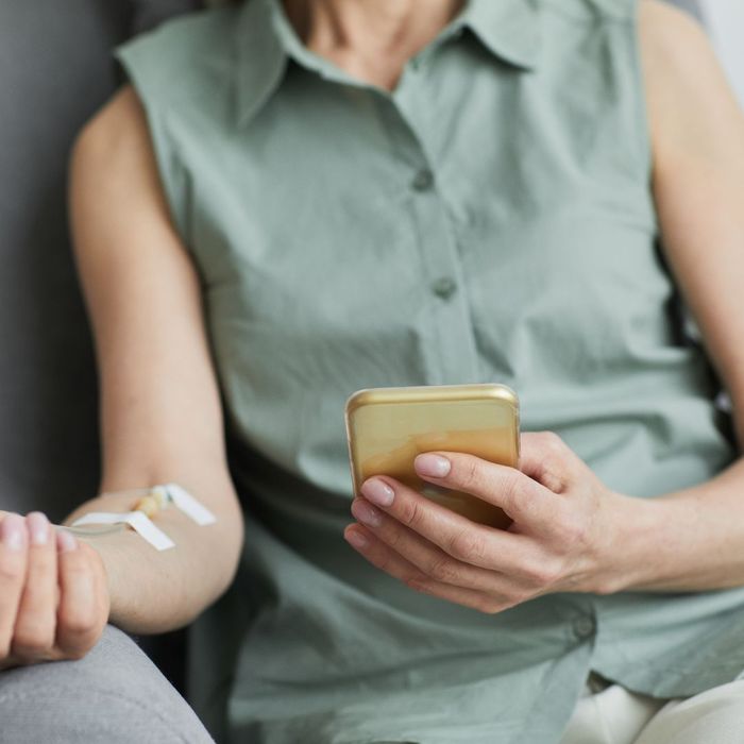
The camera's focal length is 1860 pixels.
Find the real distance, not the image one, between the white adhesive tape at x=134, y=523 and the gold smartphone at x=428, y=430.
18.0 centimeters

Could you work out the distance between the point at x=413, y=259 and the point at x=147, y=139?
18.0 centimeters

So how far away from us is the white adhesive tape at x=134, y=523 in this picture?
88.4 centimeters

